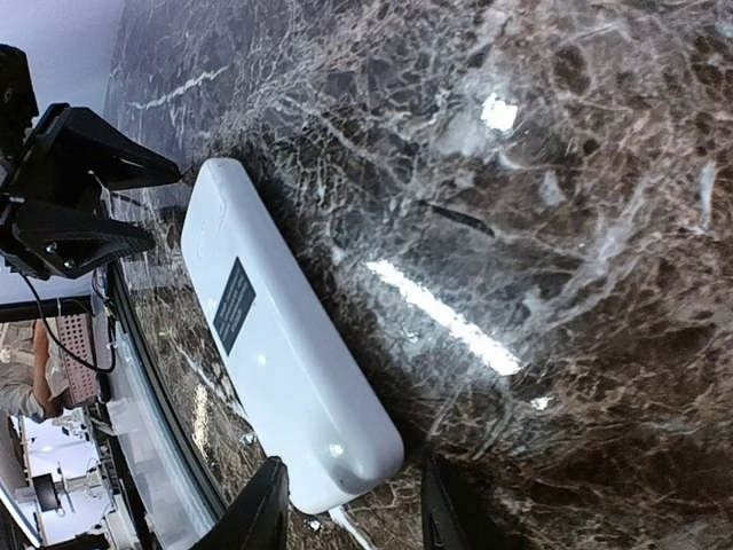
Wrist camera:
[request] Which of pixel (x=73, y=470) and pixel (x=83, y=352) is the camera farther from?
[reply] pixel (x=73, y=470)
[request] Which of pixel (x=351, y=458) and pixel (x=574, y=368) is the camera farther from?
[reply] pixel (x=351, y=458)
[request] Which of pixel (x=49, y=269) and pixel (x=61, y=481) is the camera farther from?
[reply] pixel (x=61, y=481)
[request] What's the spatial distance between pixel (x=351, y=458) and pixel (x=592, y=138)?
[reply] 9.1 centimetres
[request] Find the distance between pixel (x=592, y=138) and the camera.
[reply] 6.1 centimetres
